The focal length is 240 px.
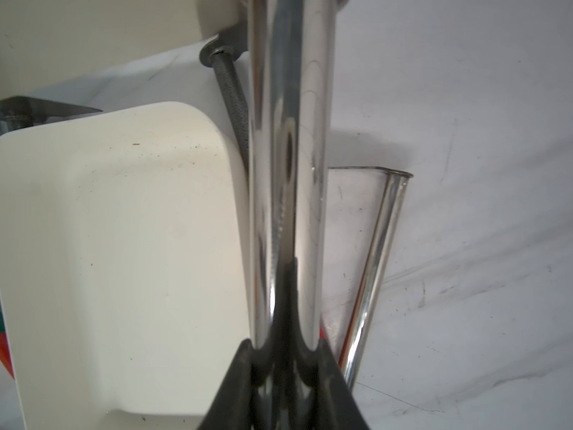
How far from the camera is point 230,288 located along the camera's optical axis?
0.915ft

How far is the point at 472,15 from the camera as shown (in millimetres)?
230

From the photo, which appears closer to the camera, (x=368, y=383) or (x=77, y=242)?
(x=368, y=383)

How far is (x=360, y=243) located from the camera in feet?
0.854

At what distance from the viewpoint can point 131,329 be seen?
0.977 feet

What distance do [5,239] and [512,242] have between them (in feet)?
1.678

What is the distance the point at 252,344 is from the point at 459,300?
0.266 m

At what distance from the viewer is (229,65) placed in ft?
0.775

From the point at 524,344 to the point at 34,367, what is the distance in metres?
0.506

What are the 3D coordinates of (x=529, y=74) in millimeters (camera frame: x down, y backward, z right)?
(-124, -228, 230)

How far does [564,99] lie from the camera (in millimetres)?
226

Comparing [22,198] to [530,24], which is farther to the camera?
[22,198]

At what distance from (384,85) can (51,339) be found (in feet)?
1.430

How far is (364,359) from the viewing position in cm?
27.2

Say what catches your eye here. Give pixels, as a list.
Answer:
- small hoe (289, 149)

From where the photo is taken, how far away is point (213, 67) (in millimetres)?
237

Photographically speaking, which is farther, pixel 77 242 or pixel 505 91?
pixel 77 242

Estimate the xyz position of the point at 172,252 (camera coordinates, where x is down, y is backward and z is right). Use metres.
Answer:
(0.041, -0.283, -0.135)
